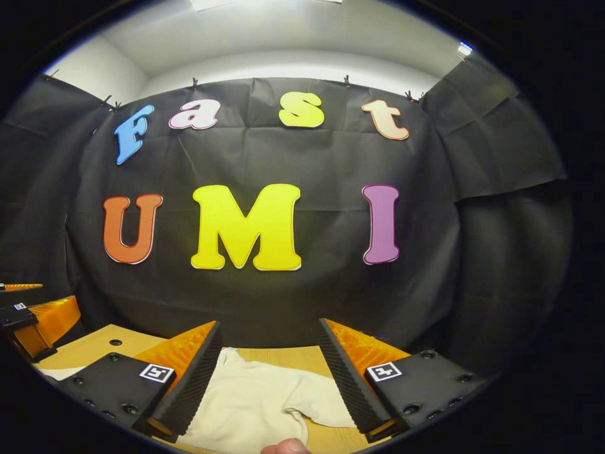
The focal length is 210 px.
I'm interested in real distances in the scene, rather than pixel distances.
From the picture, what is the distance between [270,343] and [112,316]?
71.7 cm

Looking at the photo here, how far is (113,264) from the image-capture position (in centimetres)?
51.9

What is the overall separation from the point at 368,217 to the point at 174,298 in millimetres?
747

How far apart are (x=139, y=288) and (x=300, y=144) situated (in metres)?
0.863

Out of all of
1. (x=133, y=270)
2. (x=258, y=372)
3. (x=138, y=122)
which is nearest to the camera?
(x=258, y=372)

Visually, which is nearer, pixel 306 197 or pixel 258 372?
pixel 258 372

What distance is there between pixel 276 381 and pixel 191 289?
0.433 metres

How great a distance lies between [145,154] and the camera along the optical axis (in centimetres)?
59.7

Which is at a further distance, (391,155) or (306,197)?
(391,155)

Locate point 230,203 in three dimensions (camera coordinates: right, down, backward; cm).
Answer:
(-22.7, -8.5, -60.9)

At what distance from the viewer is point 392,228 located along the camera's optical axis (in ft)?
2.266

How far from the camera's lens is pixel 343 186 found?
68.7 centimetres

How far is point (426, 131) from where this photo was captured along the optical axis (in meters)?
0.783

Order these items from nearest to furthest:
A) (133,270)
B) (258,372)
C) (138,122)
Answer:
(258,372) < (133,270) < (138,122)

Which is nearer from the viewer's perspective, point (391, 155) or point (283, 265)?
point (283, 265)

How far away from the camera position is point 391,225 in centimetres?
69.0

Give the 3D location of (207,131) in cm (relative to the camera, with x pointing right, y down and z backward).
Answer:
(-35.8, -43.7, -65.4)

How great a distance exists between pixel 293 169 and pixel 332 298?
0.514m

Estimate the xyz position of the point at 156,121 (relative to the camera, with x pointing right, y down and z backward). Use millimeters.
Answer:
(-640, -570, -625)

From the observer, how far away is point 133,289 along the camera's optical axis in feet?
1.723

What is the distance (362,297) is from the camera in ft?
2.162

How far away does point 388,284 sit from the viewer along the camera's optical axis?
0.676 meters

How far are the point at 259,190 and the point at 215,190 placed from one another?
0.483ft
